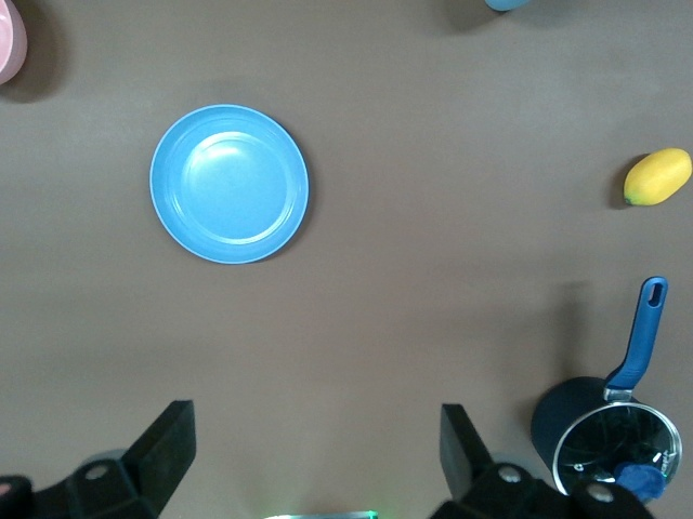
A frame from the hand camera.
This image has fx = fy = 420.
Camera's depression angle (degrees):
78
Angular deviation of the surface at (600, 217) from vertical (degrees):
90
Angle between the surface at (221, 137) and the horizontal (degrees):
7
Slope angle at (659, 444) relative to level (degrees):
27
